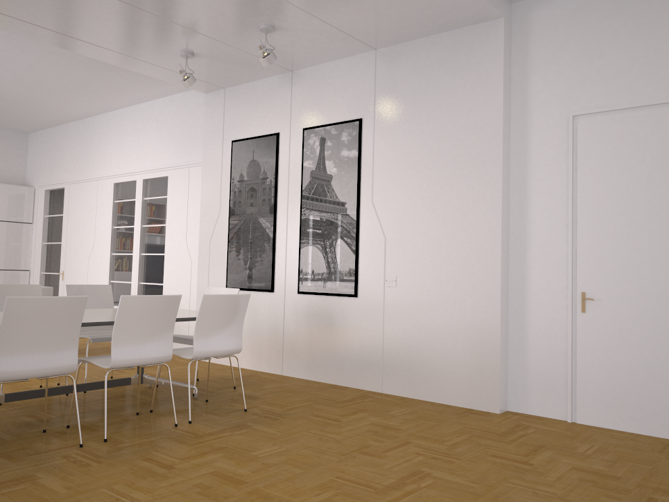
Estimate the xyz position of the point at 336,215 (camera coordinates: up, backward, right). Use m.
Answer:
(0.36, -6.08, 0.02)

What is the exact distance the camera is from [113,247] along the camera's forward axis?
904cm

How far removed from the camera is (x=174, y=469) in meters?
3.34

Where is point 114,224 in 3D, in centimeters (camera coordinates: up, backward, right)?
(40, -906, -333)

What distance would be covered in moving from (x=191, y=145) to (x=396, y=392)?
4344 mm

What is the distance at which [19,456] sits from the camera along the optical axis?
348 cm

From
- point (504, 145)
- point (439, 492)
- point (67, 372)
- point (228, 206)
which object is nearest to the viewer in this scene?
point (439, 492)

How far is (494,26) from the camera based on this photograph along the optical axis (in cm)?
511

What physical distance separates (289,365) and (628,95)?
4070 millimetres

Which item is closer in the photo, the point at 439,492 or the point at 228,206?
the point at 439,492

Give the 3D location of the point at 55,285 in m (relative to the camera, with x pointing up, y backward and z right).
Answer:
(-0.61, -10.78, -5.03)

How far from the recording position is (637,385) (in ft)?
14.6

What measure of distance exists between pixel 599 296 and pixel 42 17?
5.31m

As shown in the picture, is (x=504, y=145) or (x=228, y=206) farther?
(x=228, y=206)

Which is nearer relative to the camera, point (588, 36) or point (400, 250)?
point (588, 36)

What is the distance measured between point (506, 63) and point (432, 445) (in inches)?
126

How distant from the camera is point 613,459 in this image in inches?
149

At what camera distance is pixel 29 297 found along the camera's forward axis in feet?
11.1

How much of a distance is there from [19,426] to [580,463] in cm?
367

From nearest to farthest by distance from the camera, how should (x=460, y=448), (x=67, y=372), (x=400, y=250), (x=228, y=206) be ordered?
(x=67, y=372)
(x=460, y=448)
(x=400, y=250)
(x=228, y=206)

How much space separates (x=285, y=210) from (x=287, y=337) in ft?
4.52

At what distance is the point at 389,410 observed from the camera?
16.2 ft

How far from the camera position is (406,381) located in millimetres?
5498
